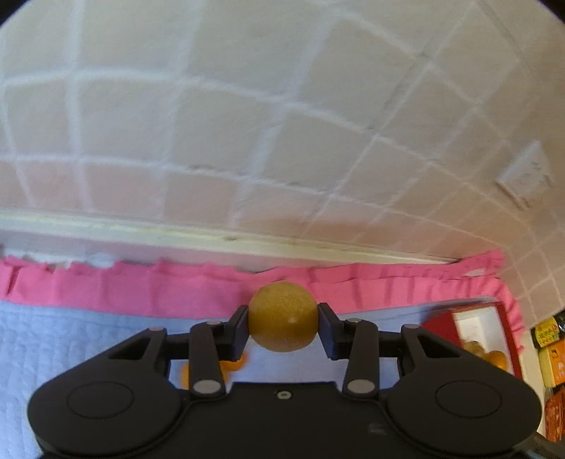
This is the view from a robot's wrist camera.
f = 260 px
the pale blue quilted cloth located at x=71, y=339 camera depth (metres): 0.156
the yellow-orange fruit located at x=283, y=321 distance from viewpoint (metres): 0.125
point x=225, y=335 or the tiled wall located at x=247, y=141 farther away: tiled wall located at x=247, y=141
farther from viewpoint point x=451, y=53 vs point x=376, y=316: point x=376, y=316
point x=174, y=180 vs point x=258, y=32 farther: point x=174, y=180
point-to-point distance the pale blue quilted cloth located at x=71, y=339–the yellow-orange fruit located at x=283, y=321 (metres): 0.186
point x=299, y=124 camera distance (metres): 0.173
